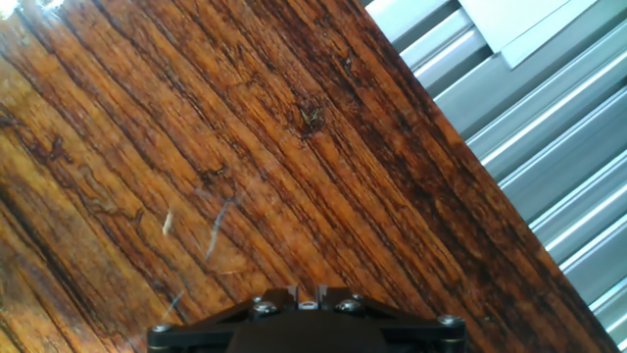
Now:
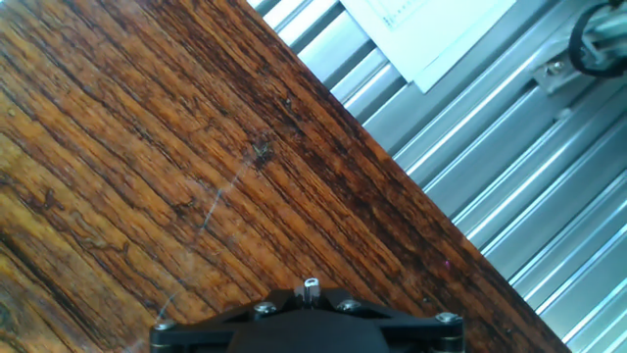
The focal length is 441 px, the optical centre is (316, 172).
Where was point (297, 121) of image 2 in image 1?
[356, 86]
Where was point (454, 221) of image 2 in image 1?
[531, 227]
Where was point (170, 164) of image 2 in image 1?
[202, 122]
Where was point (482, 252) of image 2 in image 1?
[561, 268]
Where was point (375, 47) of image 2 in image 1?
[459, 7]
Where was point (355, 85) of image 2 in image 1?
[429, 51]
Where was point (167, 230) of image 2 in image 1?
[189, 201]
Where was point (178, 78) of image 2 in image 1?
[223, 21]
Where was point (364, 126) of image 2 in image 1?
[436, 100]
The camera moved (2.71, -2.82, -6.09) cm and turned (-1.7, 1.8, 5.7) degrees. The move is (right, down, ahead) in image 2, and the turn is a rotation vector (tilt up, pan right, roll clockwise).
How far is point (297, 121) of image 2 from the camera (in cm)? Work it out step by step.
In image 1: (356, 86)
Lens distortion: small
Corrected for the turn = (356, 86) rotated by (1.7, -1.8, -5.7) degrees = (333, 70)
Shift in y = 70 - 121 = -51 px
Pixels from centre = 70 - 172 = -102 px
Depth = (focal length * move down - pixels from centre * move ahead) / shift = (441 * (-2.82) - (-102) * (-6.09)) / (-51) = (-1243.62 - 621.18) / (-51) = -1864.8 / (-51) = 36.6 cm
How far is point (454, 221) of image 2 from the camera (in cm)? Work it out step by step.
In image 1: (531, 227)
Lens distortion: small
Corrected for the turn = (531, 227) rotated by (1.7, -1.8, -5.7) degrees = (517, 193)
Shift in x = 517 - 454 = 63 px
Pixels from centre = 517 - 316 = 201 px
Depth = (focal length * move right - pixels from centre * move ahead) / shift = (441 * 2.71 - 201 * (-6.09)) / 63 = (1195.11 - (-1224.09)) / 63 = 2419.2 / 63 = 38.4 cm
